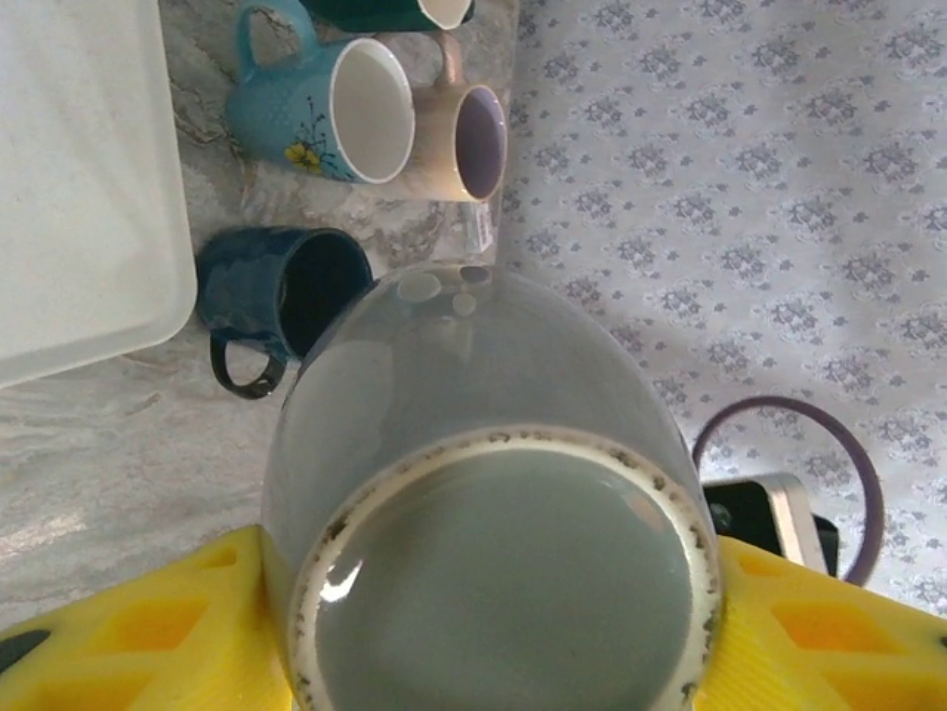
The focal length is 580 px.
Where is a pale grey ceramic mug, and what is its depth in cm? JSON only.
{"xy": [489, 532], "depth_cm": 6.5}
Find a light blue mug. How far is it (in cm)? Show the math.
Location: (327, 111)
Opposite edges: (239, 71), (413, 114)
Size in pixels = √((413 − 239)² + (114 − 71)²) = 179 px
Actual size ≈ 10.9 cm
Depth = focal length × actual size / size in pixels = 580 × 10.9 / 179 = 35.3 cm
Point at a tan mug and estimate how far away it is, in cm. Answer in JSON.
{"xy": [478, 137], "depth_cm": 46.8}
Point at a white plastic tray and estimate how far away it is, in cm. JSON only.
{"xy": [96, 262], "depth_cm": 32.1}
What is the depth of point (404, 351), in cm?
7.9
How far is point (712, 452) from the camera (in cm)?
74.2
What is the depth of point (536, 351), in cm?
7.6
